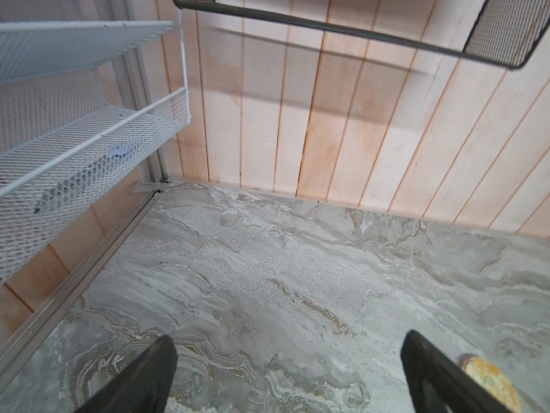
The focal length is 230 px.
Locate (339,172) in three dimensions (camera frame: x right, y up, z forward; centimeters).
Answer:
(13.0, 6.2, 45.7)

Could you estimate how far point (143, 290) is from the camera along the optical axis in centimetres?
28.9

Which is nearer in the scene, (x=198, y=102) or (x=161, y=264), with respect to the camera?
(x=161, y=264)

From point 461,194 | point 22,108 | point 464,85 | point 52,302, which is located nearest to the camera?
point 22,108

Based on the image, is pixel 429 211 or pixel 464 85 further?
pixel 429 211

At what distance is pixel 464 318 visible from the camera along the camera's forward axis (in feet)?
0.96

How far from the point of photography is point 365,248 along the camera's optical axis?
1.220 ft

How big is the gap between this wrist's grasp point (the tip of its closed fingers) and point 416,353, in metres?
0.05

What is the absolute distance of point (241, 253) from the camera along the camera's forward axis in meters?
0.34

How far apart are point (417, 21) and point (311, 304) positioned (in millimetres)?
391

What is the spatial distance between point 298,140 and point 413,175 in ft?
0.77

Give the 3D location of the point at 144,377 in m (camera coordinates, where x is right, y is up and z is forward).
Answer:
(-0.041, -0.051, 0.075)

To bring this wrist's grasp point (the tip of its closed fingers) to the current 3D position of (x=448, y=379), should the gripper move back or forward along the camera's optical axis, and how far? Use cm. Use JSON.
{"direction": "back", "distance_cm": 2.9}

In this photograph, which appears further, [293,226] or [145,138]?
[293,226]

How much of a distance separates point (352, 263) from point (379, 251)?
60 millimetres

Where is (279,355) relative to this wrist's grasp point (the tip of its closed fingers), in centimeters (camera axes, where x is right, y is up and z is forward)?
(0.1, -9.7, 15.2)

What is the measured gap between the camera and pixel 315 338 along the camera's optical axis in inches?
10.24

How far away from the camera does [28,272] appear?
0.925ft

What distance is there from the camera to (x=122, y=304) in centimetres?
27.5

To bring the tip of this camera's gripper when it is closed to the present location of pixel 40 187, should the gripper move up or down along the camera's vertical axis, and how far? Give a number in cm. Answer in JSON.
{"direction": "up", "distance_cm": 6.6}

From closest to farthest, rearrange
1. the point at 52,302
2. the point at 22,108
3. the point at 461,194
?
1. the point at 22,108
2. the point at 52,302
3. the point at 461,194

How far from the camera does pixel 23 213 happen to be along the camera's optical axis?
16.2cm

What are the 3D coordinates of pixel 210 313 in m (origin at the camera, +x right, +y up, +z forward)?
(-0.074, -0.118, 0.274)

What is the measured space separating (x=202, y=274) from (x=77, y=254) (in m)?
0.18

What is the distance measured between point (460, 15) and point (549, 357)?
1.416ft

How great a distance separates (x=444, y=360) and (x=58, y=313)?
365 millimetres

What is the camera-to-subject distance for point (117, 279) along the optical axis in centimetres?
29.7
